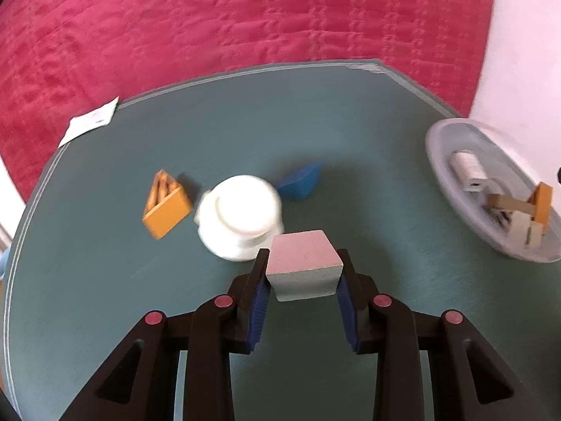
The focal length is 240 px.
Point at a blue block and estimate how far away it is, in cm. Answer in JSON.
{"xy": [300, 182], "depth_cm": 20.0}
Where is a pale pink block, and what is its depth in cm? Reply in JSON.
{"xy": [302, 264], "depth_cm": 9.8}
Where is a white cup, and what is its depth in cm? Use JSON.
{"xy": [241, 217], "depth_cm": 15.9}
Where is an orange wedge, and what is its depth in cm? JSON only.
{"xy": [165, 205], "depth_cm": 16.9}
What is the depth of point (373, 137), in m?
0.284
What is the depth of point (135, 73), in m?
0.372
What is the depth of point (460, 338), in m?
0.051
